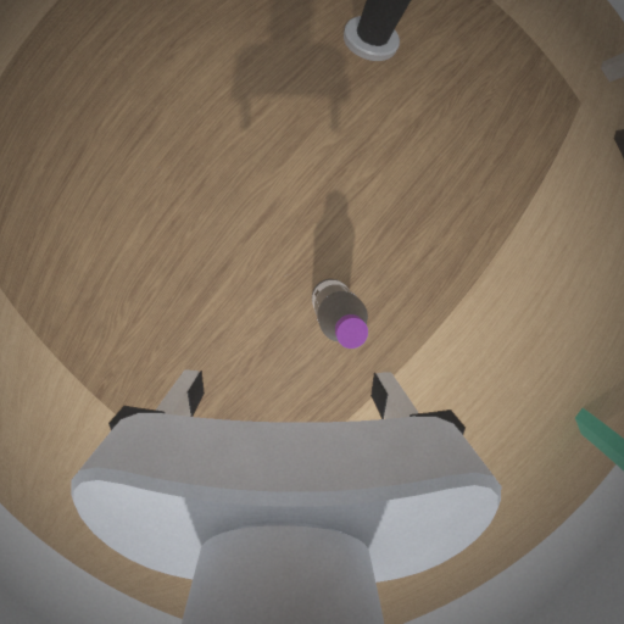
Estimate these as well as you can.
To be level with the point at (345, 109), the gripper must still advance 27.2cm.
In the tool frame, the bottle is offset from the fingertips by 5.0cm right, 0.7cm up and 13.6cm forward.
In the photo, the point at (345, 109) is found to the right of the gripper.
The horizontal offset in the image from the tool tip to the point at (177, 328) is 17.5cm left.
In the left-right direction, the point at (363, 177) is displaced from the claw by 10.7cm right.
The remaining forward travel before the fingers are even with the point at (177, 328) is 27.2cm.
